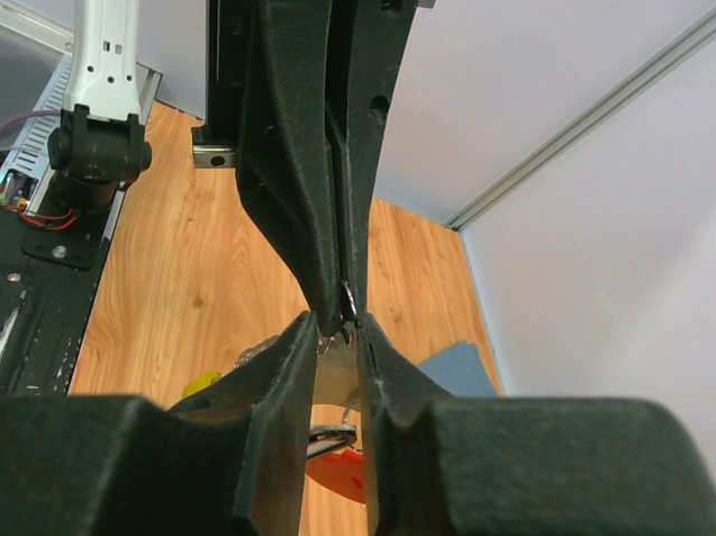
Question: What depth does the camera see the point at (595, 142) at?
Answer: 85.4 cm.

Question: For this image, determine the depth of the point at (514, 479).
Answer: 3.0 cm.

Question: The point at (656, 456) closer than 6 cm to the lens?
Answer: Yep.

